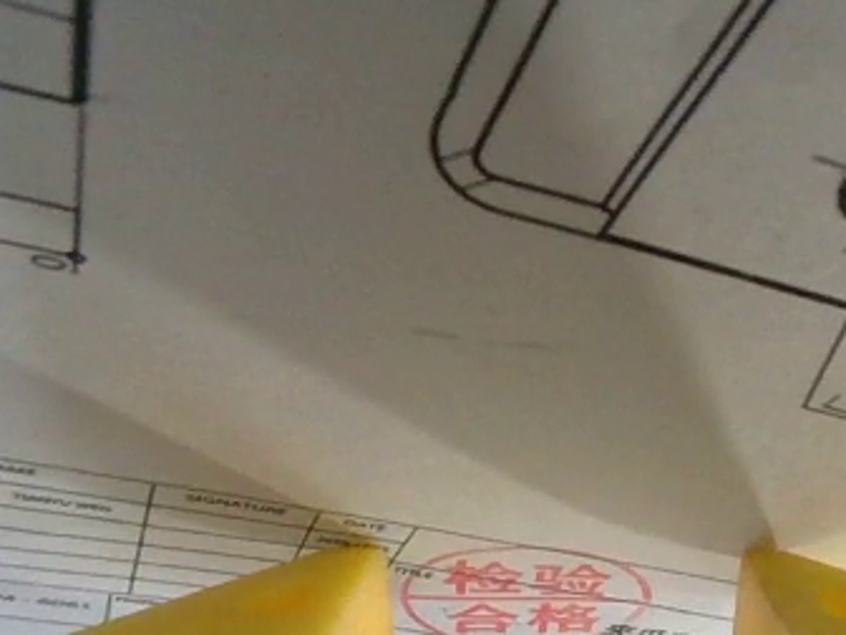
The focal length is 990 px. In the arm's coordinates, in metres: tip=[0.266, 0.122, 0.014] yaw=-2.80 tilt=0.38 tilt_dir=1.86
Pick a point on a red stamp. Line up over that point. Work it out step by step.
Red stamp: at (519, 595)
Where the gripper would land: (565, 596)
Gap right in the image: about -0.004 m
Gap up in the image: about 0.000 m
Image right, in the arm's axes = (cos(yaw), sin(yaw)) = (cos(-2.80), sin(-2.80)) = (-0.942, -0.335)
Image up, in the arm's axes = (-sin(yaw), cos(yaw)) = (0.335, -0.942)
Move = gap right * image right + gap up * image up = -0.004 * (-0.942, -0.335) + 0.000 * (0.335, -0.942) = (0.004, 0.001) m
Target = tip + move = (0.266, 0.122) + (0.004, 0.001) = (0.270, 0.123) m
Length of the move = sqrt(0.004^2 + 0.001^2) = 0.004 m
Lined up before the move (within 0.02 m)? 0.004 < 0.02, so yes
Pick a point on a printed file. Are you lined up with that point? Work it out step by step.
Printed file: at (509, 16)
Where the gripper would land: (565, 596)
Gap right in the image: about -0.003 m
Gap up in the image: about 0.066 m
Image right, in the arm's axes = (cos(yaw), sin(yaw)) = (cos(-2.80), sin(-2.80)) = (-0.942, -0.335)
Image up, in the arm's axes = (-sin(yaw), cos(yaw)) = (0.335, -0.942)
Move = gap right * image right + gap up * image up = -0.003 * (-0.942, -0.335) + 0.066 * (0.335, -0.942) = (0.025, -0.061) m
Target = tip + move = (0.266, 0.122) + (0.025, -0.061) = (0.291, 0.061) m
Length of the move = sqrt(0.025^2 + (-0.061)^2) = 0.066 m
Lined up (within 0.02 m)? 0.066 >= 0.02, so no
